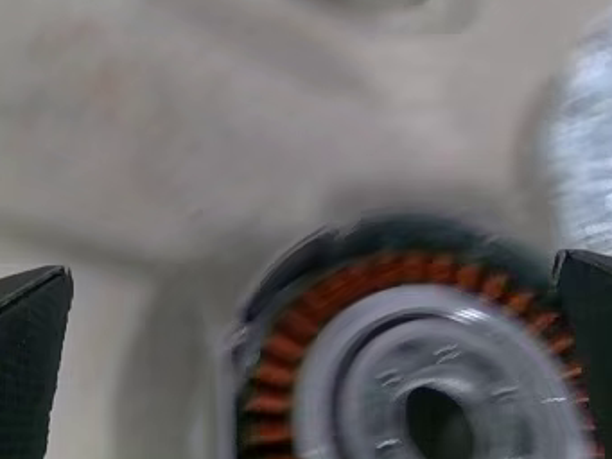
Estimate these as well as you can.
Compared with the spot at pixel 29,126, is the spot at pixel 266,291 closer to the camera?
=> Yes
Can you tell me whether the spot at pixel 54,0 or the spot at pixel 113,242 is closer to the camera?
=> The spot at pixel 113,242
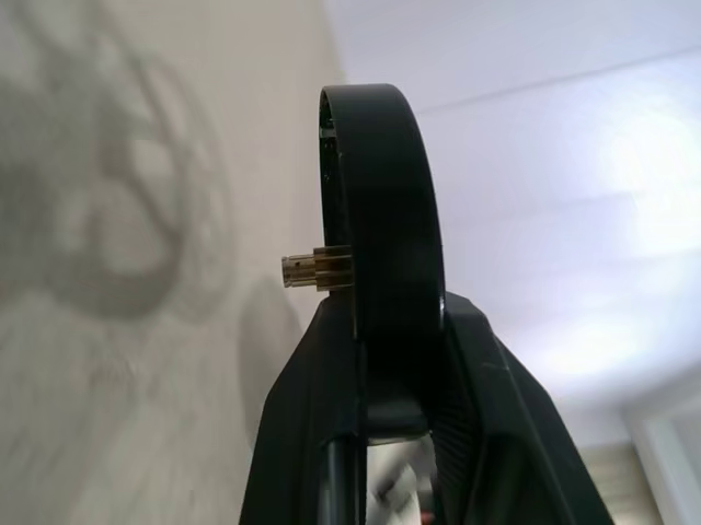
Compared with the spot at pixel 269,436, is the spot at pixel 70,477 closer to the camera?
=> No
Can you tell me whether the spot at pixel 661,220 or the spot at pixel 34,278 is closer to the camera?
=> The spot at pixel 34,278
